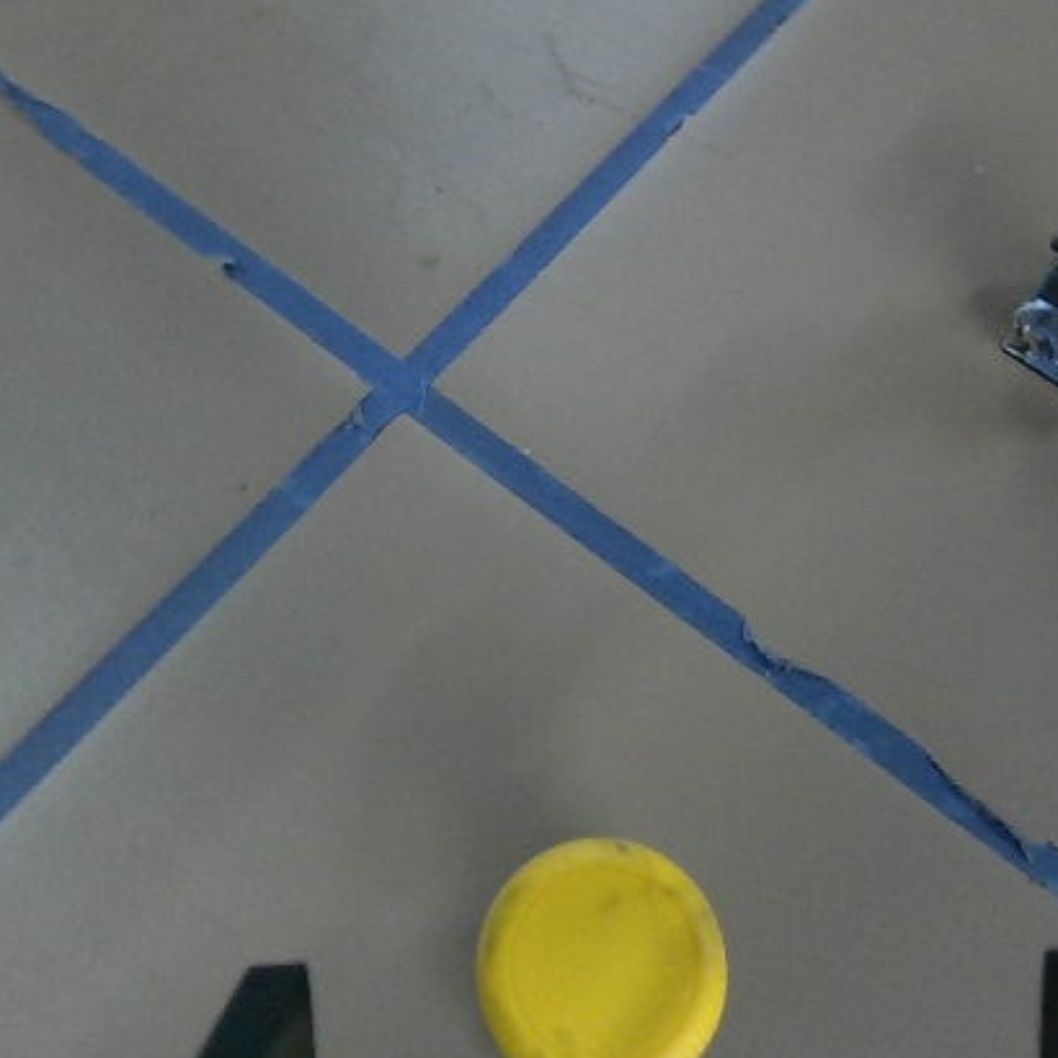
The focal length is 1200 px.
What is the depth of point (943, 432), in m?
0.30
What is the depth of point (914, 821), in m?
0.27
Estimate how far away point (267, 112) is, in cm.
33.3
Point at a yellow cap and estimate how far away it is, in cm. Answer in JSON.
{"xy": [602, 950], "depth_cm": 18.1}
